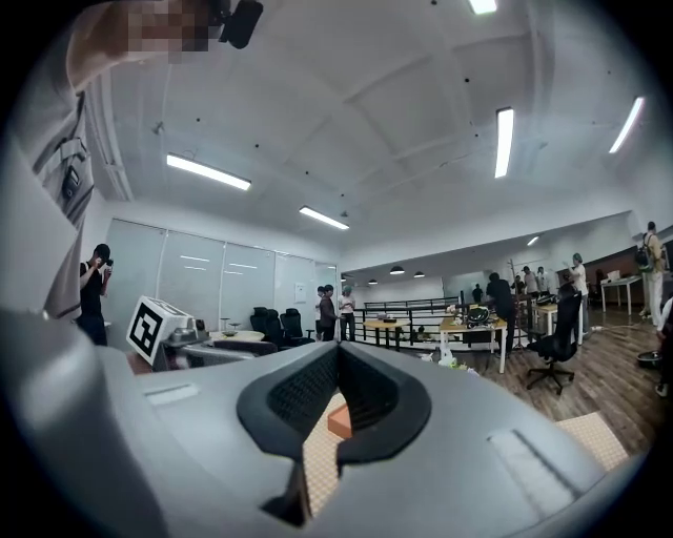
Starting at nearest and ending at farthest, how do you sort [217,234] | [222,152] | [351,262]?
1. [222,152]
2. [217,234]
3. [351,262]

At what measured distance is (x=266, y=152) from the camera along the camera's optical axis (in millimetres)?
2357

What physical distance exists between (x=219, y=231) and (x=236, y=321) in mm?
1793

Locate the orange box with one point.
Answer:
[340, 421]

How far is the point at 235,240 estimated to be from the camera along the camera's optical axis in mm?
2931

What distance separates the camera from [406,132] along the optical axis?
2079mm

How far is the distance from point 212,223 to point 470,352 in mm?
5802

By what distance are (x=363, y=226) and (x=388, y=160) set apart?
219.7cm

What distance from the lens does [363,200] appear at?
12.902ft

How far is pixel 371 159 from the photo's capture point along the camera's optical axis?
8.881 ft

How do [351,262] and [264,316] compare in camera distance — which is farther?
[351,262]

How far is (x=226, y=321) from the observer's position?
2510mm

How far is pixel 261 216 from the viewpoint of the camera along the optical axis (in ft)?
11.29

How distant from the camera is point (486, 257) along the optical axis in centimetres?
576.0

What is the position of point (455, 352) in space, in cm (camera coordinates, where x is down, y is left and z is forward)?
(180.1, -240.9, 260.6)

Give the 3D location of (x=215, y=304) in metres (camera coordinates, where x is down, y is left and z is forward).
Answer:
(0.704, 2.255, 2.419)

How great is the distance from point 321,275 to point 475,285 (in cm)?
811.9
